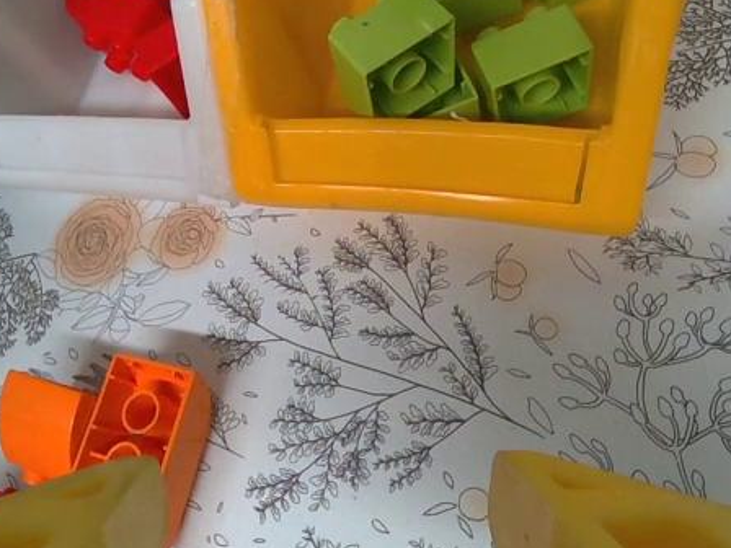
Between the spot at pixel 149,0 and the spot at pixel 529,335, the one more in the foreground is the spot at pixel 529,335.
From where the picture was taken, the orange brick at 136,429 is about 19.4 cm away.
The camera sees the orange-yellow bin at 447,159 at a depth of 17.7 cm.
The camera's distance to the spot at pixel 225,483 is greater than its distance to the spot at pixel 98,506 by 12.9 cm.
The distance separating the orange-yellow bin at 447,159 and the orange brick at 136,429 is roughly 12.4 cm.
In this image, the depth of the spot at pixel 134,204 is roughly 25.3 cm.
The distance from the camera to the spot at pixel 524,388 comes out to 19.1 cm.
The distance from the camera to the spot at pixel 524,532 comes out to 8.3 cm.
